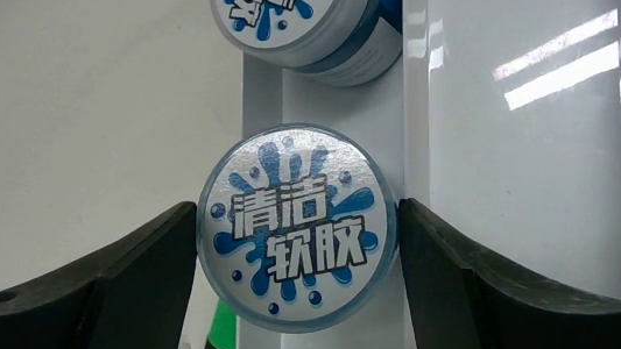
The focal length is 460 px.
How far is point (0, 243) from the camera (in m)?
0.38
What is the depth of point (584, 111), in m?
0.18
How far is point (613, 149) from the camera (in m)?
0.18
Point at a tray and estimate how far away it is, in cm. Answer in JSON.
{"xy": [523, 101], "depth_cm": 19.5}
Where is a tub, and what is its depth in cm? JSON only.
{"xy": [296, 228], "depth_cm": 13.0}
